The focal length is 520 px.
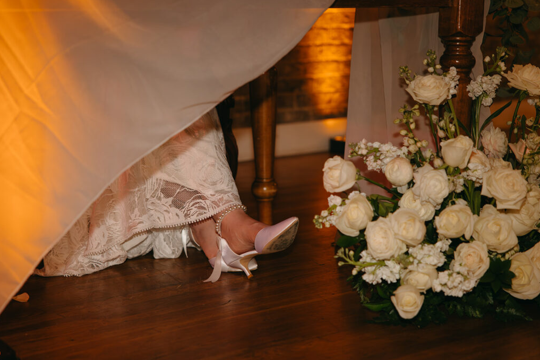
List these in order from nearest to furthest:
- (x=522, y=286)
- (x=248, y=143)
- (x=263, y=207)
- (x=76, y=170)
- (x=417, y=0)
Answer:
1. (x=76, y=170)
2. (x=522, y=286)
3. (x=417, y=0)
4. (x=263, y=207)
5. (x=248, y=143)

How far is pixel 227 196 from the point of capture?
1109mm

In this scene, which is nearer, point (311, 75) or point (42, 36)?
point (42, 36)

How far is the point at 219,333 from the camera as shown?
2.86 ft

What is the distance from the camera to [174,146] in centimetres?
109

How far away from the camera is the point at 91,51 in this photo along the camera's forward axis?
31.0 inches

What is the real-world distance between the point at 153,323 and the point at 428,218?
0.51 metres

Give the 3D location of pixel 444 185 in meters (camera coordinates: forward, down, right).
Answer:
(0.85, 0.01, 0.29)

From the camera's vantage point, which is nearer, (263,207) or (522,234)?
(522,234)

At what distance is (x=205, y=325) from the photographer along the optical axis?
898 millimetres

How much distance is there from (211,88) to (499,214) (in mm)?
546

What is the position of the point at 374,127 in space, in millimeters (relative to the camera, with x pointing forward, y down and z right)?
(1310, -133, 265)

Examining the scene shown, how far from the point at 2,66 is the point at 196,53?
0.29 m

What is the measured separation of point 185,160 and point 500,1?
2.51 feet

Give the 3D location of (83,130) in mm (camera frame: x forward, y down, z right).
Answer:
(754, -73, -273)

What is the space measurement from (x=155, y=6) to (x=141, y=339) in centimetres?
55

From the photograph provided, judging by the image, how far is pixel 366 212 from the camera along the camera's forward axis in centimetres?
88

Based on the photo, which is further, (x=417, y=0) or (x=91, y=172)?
(x=417, y=0)

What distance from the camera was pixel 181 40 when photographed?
841 mm

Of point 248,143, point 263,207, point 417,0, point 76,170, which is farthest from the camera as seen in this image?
point 248,143

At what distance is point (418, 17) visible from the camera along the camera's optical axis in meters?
1.27

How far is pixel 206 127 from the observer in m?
1.11

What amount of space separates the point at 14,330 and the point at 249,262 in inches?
18.2
